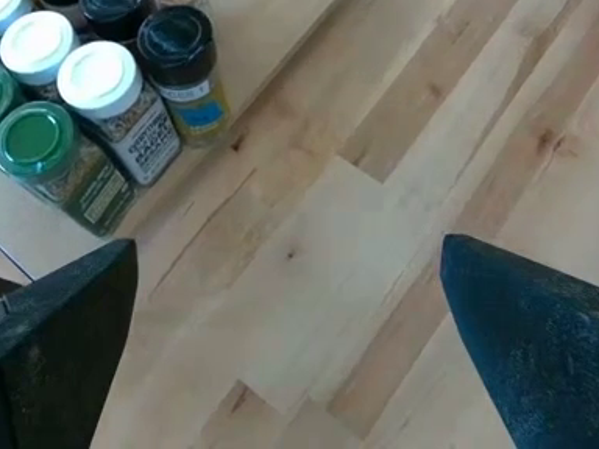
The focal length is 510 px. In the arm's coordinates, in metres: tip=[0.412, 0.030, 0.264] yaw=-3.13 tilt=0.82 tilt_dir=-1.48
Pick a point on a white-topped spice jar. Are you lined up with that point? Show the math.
White-topped spice jar: at (106, 92)
Where the gripper would land if lowered straight down: (289, 376)
Offset right in the image ~ -0.090 m
Offset up in the image ~ 0.130 m
Image right, in the arm's axes = (cos(yaw), sin(yaw)) = (cos(-3.13), sin(-3.13)) = (-1.000, -0.012)
Image up, in the arm's axes = (-sin(yaw), cos(yaw)) = (0.012, -1.000)
Move = offset right * image right + offset up * image up = -0.090 * (-1.000, -0.012) + 0.130 * (0.012, -1.000) = (0.092, -0.129) m
Goal = tip + move = (0.412, 0.030) + (0.092, -0.129) = (0.504, -0.099) m
Distance to move = sqrt(0.092**2 + (-0.129)**2) = 0.158 m
Lined up (within 0.02 m)? 0.158 >= 0.02, so no
